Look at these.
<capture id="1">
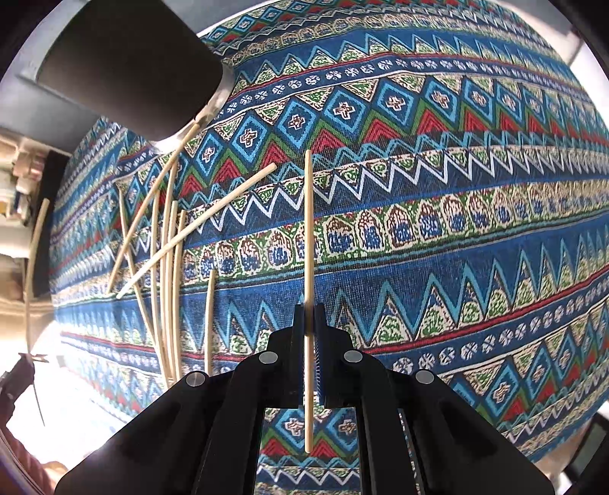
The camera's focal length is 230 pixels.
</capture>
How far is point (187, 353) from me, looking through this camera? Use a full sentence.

The scene depth at point (187, 353) is 15.9 cm.

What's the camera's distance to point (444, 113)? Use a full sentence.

Relative to the camera, point (444, 113) sits at a depth of 12.1 cm.

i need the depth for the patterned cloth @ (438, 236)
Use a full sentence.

The patterned cloth @ (438, 236) is at a depth of 12.0 cm.

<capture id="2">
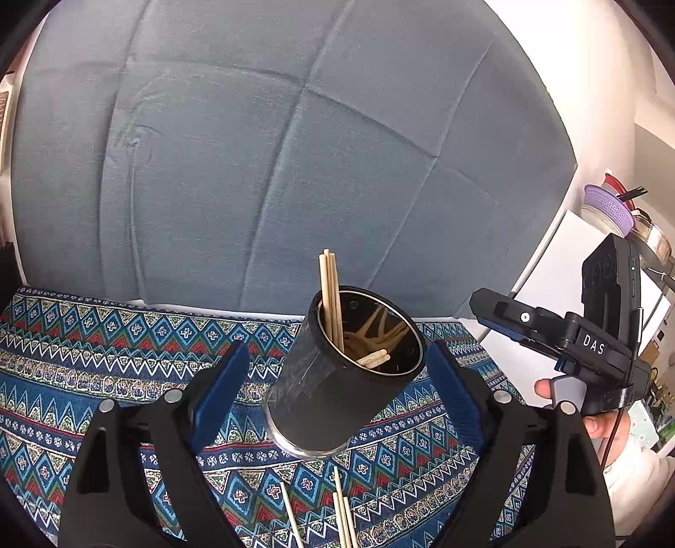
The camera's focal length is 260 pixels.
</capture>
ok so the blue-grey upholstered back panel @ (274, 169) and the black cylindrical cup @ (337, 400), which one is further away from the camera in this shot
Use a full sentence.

Between the black cylindrical cup @ (337, 400) and the blue-grey upholstered back panel @ (274, 169), the one that lies farther from the camera is the blue-grey upholstered back panel.

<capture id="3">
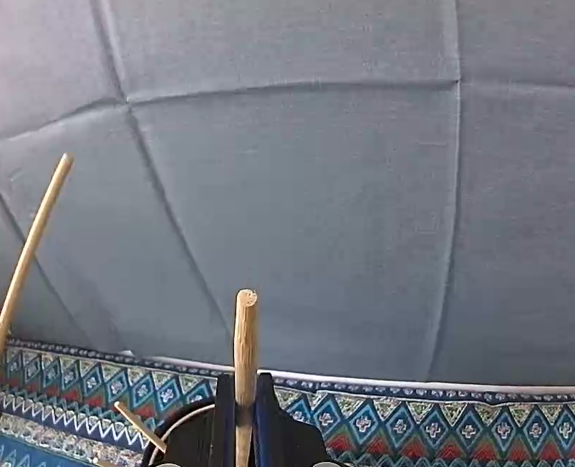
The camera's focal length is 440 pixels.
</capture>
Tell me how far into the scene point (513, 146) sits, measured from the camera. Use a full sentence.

In this image, the depth of point (513, 146) is roughly 24.4 cm.

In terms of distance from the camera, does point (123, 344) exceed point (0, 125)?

yes

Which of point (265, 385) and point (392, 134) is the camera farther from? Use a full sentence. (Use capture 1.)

Between point (265, 385) and point (392, 134), the more distant from the lens is point (392, 134).

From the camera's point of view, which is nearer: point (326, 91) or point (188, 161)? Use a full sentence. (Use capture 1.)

Out of point (326, 91) and point (188, 161), closest to the camera is point (326, 91).

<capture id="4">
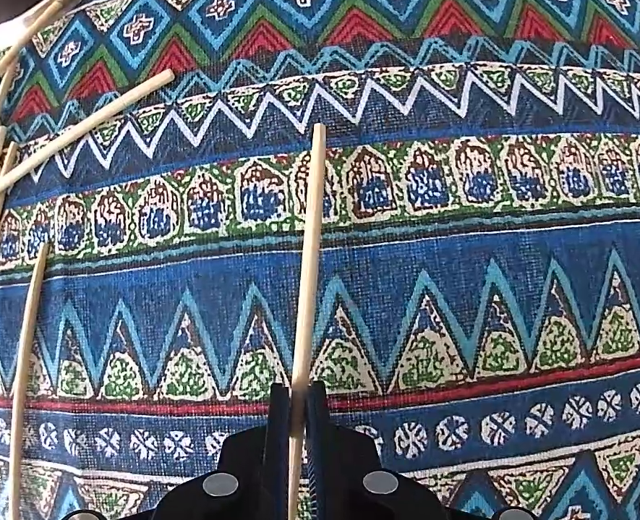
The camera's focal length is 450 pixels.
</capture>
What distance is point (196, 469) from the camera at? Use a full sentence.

Point (196, 469) appears at a camera distance of 13.4 cm.

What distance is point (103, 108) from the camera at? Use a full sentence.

From the viewpoint of this photo, point (103, 108) is 15.4 cm away.

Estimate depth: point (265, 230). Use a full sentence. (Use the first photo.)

The distance from the camera to point (265, 230) is 14.8 cm.

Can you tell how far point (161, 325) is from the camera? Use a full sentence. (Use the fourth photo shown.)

Relative to the camera, point (161, 325) sits at a depth of 14.3 cm.

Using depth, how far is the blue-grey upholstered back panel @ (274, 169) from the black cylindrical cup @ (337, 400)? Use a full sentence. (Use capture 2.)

distance from the blue-grey upholstered back panel @ (274, 169) to the black cylindrical cup @ (337, 400) is roughly 20.2 cm

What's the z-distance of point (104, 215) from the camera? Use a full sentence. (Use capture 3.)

Point (104, 215) lies at roughly 35.6 cm from the camera.

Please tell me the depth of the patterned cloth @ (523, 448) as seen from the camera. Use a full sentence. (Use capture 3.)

The depth of the patterned cloth @ (523, 448) is 35.6 cm.

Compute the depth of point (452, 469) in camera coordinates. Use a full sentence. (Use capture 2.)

The scene depth at point (452, 469) is 22.9 cm.

